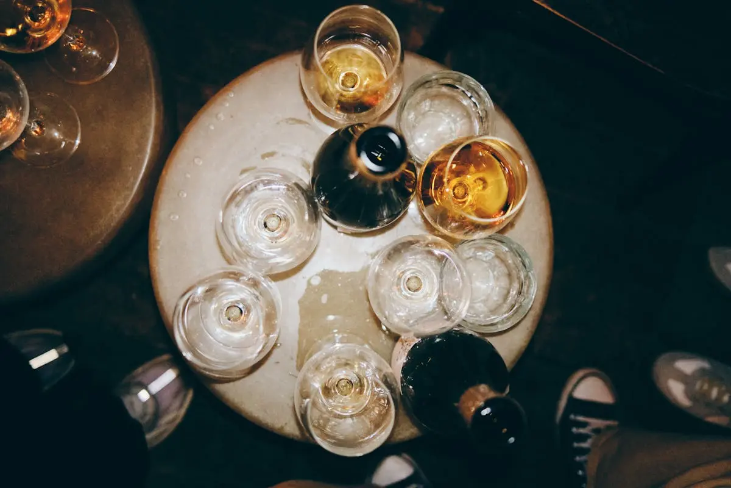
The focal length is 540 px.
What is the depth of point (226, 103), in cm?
49.0
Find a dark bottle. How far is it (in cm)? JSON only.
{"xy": [459, 389], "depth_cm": 39.4}
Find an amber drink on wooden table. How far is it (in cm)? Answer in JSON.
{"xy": [473, 186], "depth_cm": 44.4}
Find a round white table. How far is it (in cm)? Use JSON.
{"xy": [337, 257], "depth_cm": 48.7}
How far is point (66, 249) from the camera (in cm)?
47.3
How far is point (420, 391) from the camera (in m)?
0.421
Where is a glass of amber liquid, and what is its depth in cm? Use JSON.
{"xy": [352, 65], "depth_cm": 45.8}
